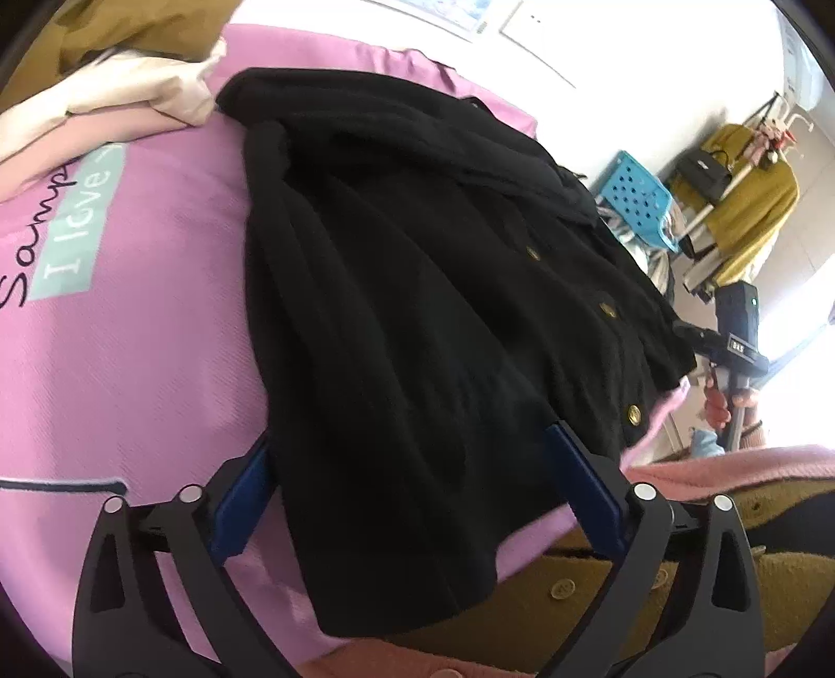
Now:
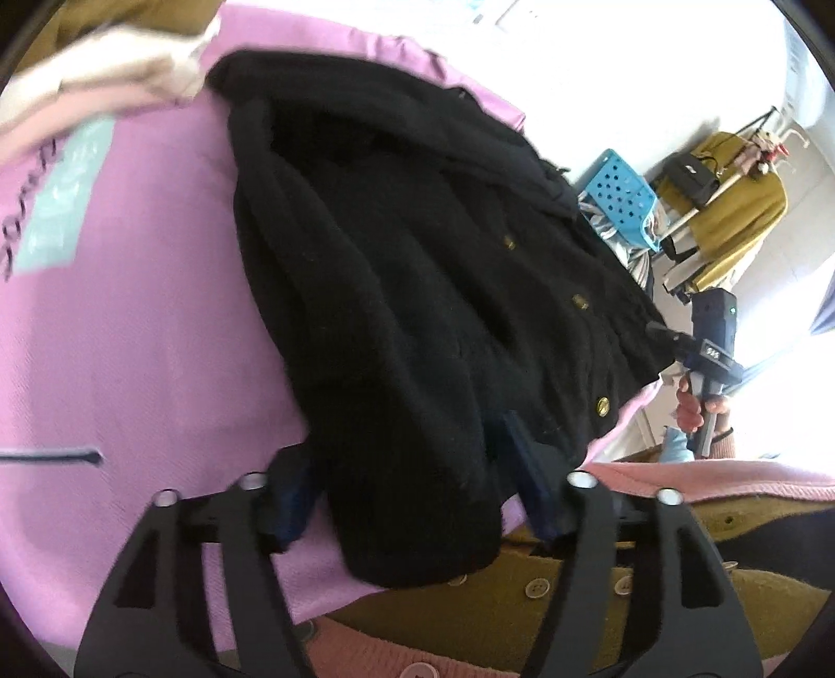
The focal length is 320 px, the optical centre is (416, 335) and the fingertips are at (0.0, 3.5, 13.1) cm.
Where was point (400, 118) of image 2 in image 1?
[414, 133]
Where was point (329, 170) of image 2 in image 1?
[344, 191]
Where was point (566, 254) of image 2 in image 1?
[589, 262]
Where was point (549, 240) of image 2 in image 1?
[571, 248]
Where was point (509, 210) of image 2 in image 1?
[529, 220]
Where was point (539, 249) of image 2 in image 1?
[562, 258]
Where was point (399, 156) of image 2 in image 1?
[416, 171]
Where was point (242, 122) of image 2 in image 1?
[256, 146]
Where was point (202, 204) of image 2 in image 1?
[220, 226]
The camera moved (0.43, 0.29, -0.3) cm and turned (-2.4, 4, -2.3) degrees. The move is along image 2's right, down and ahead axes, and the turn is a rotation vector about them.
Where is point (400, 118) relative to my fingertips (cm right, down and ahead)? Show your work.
In image 1: (414, 133)
Lens distortion: too large to triangulate
Depth: about 18.8 cm
Right of the camera: about -1.1 cm
Down from the camera: about -15.3 cm
Offset = (right, down, depth) - fingertips = (-1.1, -15.3, 18.8) - (0.0, 3.5, 13.1) = (-1.1, -18.8, 5.7) cm
Is that point where the fingertips would close? no
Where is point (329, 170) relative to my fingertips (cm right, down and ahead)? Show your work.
In image 1: (344, 191)
Lens distortion: too large to triangulate
Depth: about 16.4 cm
Right of the camera: about -5.1 cm
Down from the camera: about -9.6 cm
Offset = (right, down, depth) - fingertips = (-5.1, -9.6, 16.4) - (0.0, 3.5, 13.1) = (-5.1, -13.1, 3.3) cm
Is that point where the fingertips would close? no
